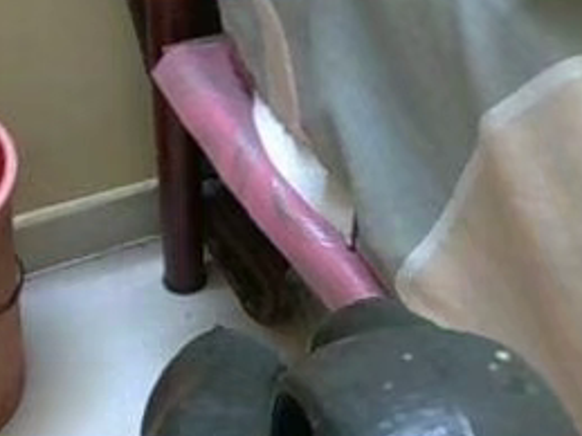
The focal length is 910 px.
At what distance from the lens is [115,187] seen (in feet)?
3.41

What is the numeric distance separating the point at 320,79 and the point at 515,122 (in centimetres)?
18.3

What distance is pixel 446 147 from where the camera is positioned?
19.79 inches

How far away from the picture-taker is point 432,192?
522 mm

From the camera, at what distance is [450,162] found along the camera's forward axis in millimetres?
503

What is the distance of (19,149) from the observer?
946mm

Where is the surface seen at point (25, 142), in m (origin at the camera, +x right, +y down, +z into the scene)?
(-0.273, -0.077, 0.943)

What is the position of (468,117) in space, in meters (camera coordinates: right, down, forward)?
(0.091, -0.051, 0.482)

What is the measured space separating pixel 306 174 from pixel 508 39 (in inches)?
9.17

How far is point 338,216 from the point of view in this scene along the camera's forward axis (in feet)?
2.05

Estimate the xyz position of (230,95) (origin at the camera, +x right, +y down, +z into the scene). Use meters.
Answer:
(-0.049, -0.098, 0.751)

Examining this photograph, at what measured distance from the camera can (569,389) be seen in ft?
1.46

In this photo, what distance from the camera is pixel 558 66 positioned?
0.43m

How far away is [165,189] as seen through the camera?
0.95 meters
